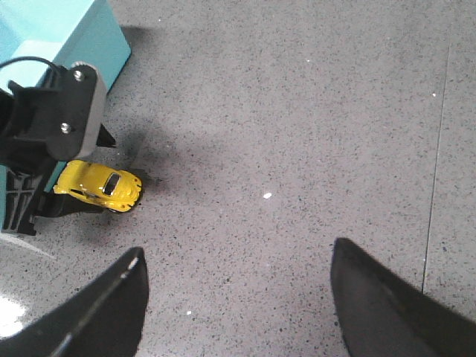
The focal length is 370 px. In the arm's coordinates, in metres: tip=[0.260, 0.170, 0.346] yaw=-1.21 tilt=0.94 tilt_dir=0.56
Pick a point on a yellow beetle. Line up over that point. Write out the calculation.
Yellow beetle: at (100, 185)
Going straight down, the gripper lands at: (320, 348)
Error right in the image ≈ -0.207 m
Error up in the image ≈ 0.160 m
Image right, in the arm's axes = (cos(yaw), sin(yaw)) = (cos(-1.21), sin(-1.21)) = (0.353, -0.936)
Image up, in the arm's axes = (-sin(yaw), cos(yaw)) = (0.936, 0.353)
Move = error right * image right + error up * image up = -0.207 * (0.353, -0.936) + 0.160 * (0.936, 0.353) = (0.077, 0.250) m
Target = tip + move = (0.260, 0.170) + (0.077, 0.250) = (0.337, 0.420) m
Length of the move = sqrt(0.077^2 + 0.250^2) = 0.262 m
Lined up to begin with (within 0.02 m)? 0.262 >= 0.02, so no
